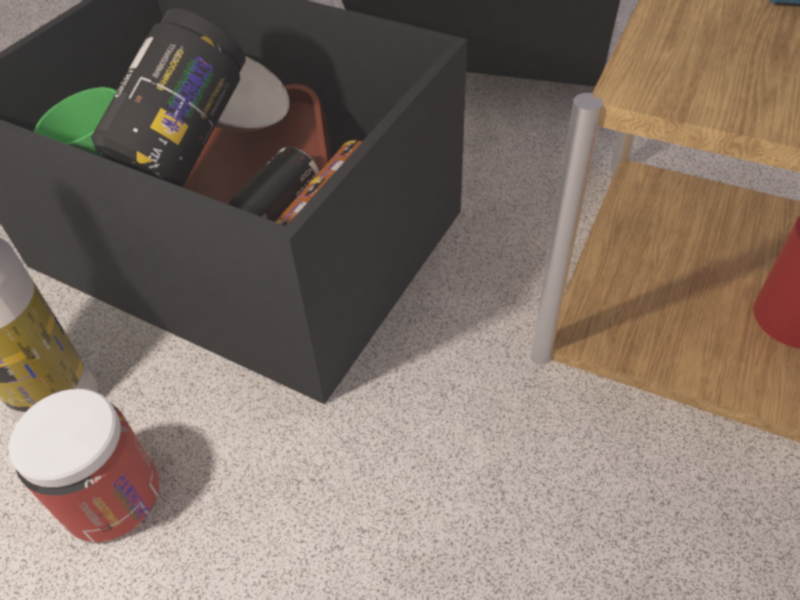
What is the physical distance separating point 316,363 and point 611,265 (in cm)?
33.6

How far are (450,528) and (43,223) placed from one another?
19.18 inches

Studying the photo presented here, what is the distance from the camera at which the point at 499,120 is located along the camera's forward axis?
968 mm

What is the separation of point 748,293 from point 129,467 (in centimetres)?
60.5

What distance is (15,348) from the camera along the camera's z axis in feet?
1.935

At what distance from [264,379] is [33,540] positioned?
237 mm

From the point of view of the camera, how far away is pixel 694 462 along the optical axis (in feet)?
2.088

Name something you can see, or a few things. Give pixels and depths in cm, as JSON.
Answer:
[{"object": "laptop", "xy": [515, 33], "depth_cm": 92.0}]

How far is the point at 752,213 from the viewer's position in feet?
2.659

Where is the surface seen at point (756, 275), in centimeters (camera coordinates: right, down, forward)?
(36.8, -2.5, 75.1)

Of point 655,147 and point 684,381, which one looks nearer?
point 684,381

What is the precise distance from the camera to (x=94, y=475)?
1.782ft

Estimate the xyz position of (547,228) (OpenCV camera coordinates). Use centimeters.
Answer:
(16.9, -8.2, 83.2)

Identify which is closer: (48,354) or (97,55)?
(48,354)

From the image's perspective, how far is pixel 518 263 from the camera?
798 mm

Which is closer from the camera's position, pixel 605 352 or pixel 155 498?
pixel 155 498

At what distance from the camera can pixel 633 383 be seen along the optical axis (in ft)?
2.248

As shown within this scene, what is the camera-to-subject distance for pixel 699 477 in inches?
24.69
